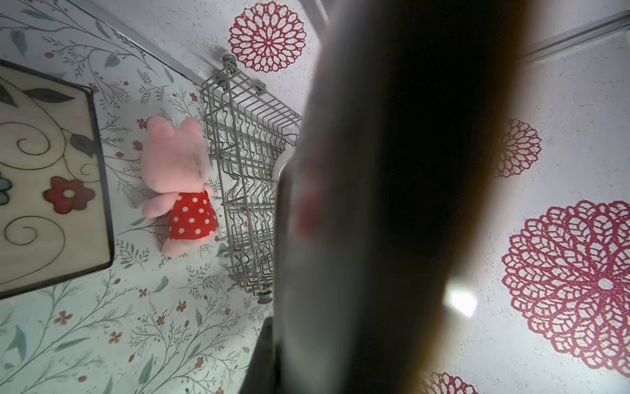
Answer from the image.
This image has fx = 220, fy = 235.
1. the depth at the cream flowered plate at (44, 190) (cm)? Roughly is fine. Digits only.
22
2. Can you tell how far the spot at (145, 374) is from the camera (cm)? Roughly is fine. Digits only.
31
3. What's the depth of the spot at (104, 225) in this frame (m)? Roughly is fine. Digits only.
0.26
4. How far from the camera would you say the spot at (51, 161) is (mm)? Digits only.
230
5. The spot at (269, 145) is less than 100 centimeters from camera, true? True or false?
True
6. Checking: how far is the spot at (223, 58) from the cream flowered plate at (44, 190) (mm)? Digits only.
419
